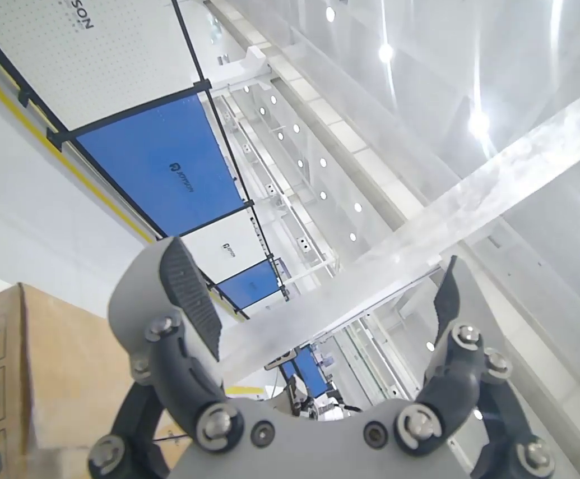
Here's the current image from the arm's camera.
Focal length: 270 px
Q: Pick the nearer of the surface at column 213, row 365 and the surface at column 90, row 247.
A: The surface at column 213, row 365
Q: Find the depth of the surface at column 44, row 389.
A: ~17 centimeters
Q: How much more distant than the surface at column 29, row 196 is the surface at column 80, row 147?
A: ~58 centimeters
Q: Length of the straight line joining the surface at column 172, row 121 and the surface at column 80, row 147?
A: ~69 centimeters
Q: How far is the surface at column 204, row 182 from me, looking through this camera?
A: ~265 centimeters
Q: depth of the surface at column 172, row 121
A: ~214 centimeters
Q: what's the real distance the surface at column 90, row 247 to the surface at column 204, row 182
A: ~112 centimeters
